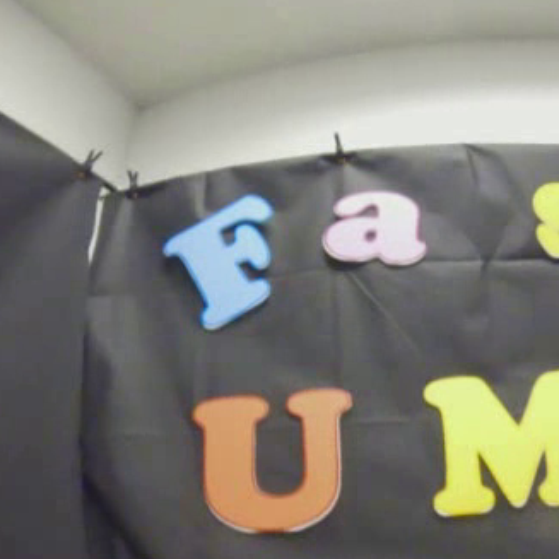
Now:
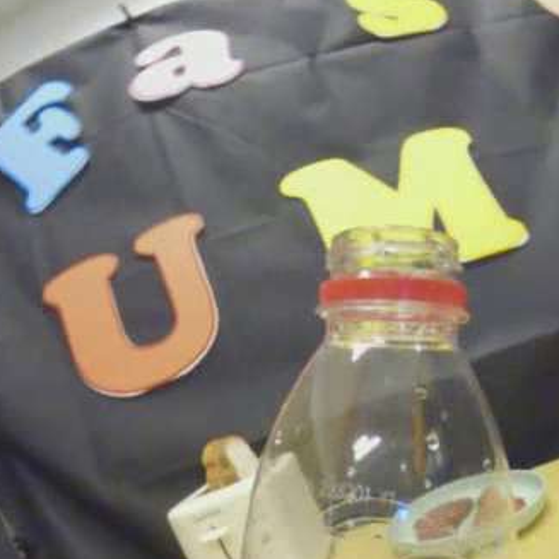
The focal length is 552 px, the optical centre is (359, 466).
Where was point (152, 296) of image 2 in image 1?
[289, 453]
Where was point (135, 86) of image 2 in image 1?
[328, 237]
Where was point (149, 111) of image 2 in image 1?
[334, 270]
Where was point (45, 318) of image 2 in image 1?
[189, 432]
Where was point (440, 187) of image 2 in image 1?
[554, 430]
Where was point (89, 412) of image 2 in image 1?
[202, 531]
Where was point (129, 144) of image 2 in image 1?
[308, 296]
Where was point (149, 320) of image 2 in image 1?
[279, 473]
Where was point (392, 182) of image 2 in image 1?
[517, 415]
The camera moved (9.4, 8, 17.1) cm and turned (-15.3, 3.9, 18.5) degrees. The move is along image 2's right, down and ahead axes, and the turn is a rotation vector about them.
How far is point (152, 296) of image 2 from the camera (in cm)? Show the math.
Same point in image 1: (289, 453)
Lens distortion: too large to triangulate
Depth by eye ~ 82.9 cm
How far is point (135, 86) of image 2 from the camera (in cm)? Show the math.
Same point in image 1: (328, 237)
Lens distortion: too large to triangulate
Depth by eye ~ 77.3 cm
